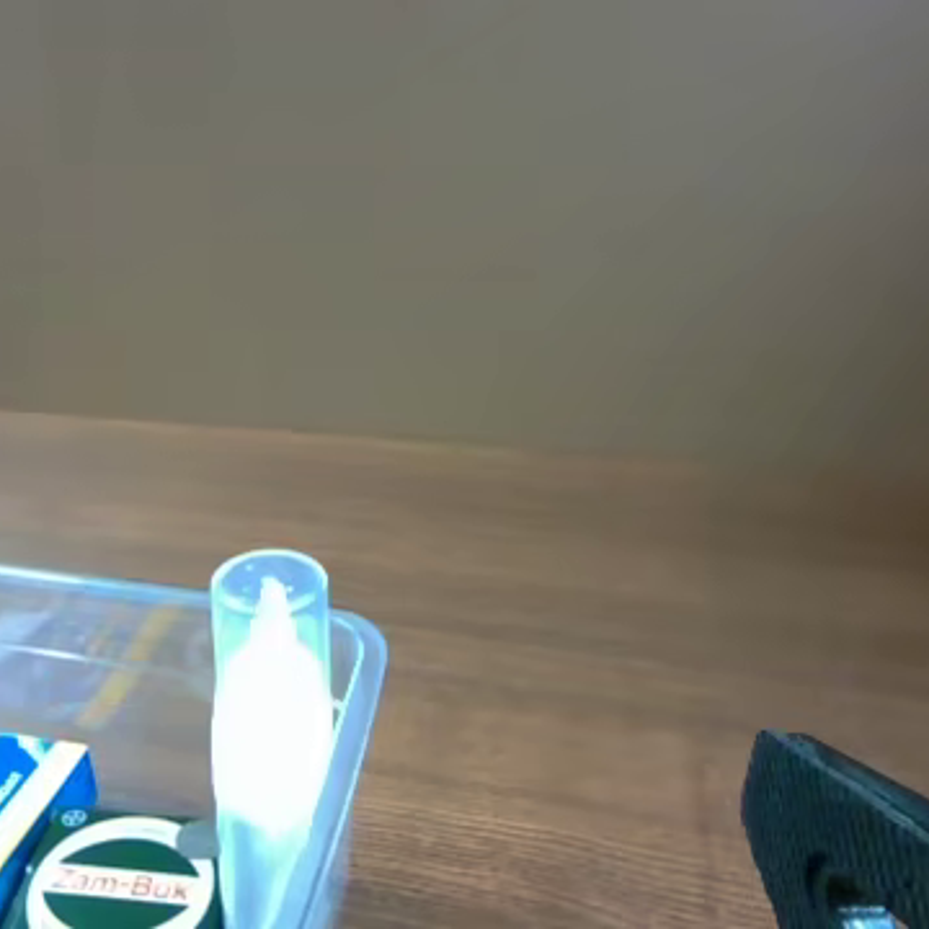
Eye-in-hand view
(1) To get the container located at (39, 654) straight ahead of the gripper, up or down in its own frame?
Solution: down
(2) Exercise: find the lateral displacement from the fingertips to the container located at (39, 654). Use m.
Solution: left: 0.123 metres
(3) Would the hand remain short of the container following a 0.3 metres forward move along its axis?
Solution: nope
